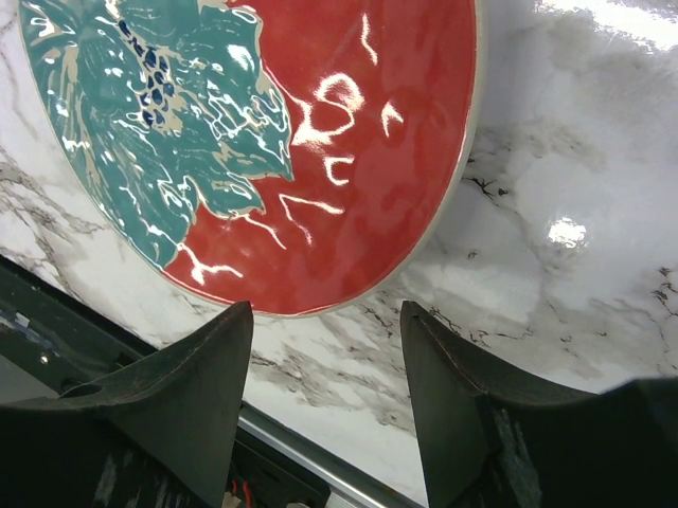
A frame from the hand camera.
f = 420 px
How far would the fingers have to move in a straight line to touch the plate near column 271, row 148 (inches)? 3.2
